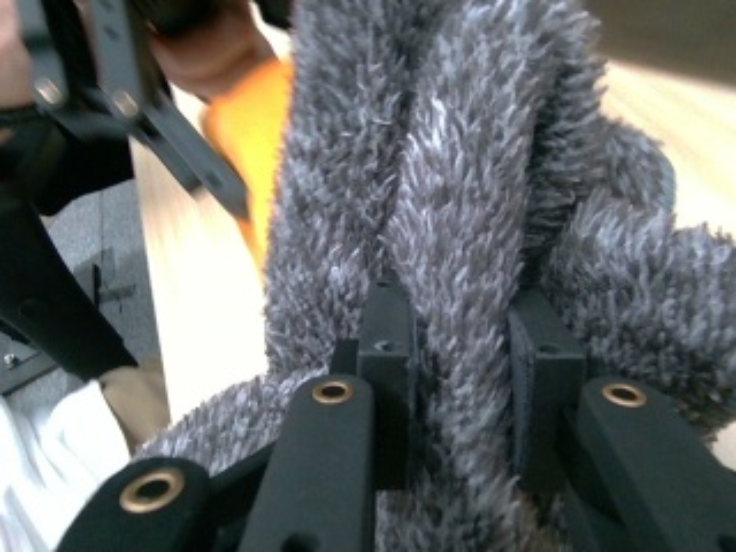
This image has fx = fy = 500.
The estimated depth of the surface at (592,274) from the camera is 8.5 cm.
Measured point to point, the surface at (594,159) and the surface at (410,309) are 4.2 cm apart.
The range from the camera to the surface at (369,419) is 6.3 cm.
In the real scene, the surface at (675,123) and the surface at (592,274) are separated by 19.8 cm, point to point.
